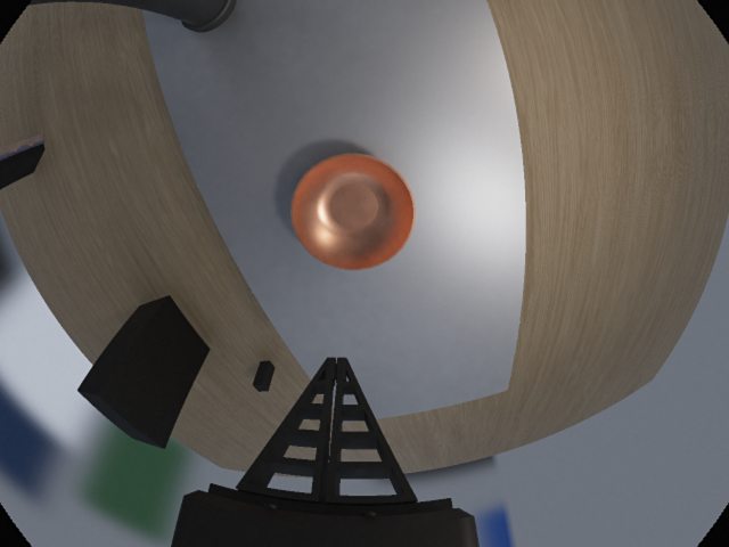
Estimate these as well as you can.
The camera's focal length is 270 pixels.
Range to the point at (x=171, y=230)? ~1.28 m
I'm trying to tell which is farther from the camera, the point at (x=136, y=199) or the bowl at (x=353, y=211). the point at (x=136, y=199)
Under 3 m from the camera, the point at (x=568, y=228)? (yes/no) yes
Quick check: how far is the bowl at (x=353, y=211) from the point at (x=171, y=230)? ~1.44 m
